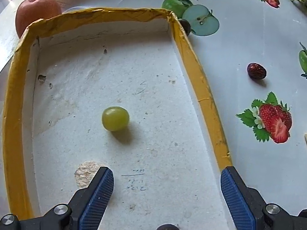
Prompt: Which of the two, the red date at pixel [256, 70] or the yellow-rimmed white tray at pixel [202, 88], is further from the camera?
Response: The red date

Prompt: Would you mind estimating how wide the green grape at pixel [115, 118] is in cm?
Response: 2.7 cm

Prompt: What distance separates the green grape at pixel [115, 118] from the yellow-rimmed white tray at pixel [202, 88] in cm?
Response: 8.9 cm

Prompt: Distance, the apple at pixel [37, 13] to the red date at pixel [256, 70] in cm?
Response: 29.3 cm

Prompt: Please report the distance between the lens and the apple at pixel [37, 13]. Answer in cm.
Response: 17.7 cm

